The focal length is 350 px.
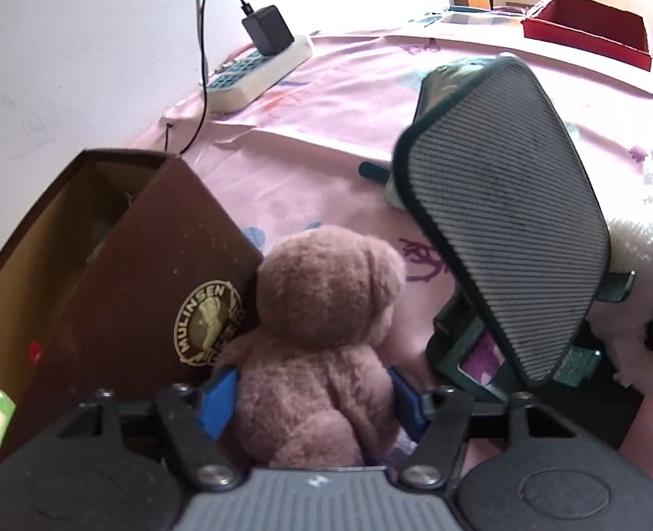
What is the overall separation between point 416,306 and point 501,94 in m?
0.119

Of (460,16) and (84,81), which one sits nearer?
(84,81)

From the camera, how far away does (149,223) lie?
12.2cm

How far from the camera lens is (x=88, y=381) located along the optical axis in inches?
4.32

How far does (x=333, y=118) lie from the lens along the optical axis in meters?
0.315

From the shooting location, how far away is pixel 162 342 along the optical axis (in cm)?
13.8

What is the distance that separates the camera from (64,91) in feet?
1.269

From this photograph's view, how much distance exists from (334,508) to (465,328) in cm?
11.9

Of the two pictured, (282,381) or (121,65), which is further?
(121,65)

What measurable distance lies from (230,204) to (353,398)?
0.214 m

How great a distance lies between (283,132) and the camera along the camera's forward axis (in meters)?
0.320

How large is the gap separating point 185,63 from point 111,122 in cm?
17.1

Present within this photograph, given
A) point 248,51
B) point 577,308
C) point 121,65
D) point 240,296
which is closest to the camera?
point 577,308

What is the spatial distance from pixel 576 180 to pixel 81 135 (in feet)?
2.018

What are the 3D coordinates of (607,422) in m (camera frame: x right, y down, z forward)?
(0.118, 0.063, 0.101)

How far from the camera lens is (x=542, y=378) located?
8.7cm

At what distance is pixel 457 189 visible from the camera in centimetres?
7.1

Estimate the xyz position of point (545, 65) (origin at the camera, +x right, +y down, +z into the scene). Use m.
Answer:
(0.225, -0.210, 0.269)

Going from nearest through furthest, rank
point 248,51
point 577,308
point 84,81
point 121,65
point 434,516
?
point 434,516 → point 577,308 → point 84,81 → point 121,65 → point 248,51

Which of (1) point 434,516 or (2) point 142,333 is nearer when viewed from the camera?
(1) point 434,516

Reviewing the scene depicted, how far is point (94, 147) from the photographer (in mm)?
464

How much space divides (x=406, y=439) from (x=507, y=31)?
74.4 centimetres

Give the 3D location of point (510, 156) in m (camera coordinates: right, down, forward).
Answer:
(0.046, -0.028, 0.077)
